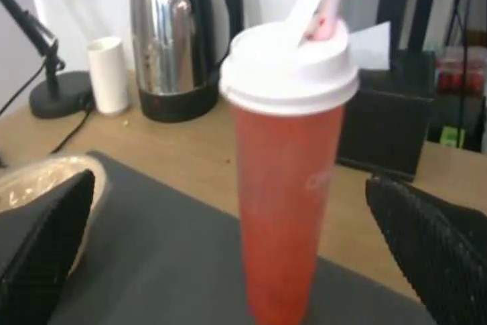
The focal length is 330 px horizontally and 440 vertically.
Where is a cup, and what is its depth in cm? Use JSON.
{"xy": [108, 73], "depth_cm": 59.9}
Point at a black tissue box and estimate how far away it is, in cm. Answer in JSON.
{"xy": [386, 125], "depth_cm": 40.8}
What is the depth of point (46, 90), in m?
0.69
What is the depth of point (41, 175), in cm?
38.8
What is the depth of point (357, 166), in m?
0.45
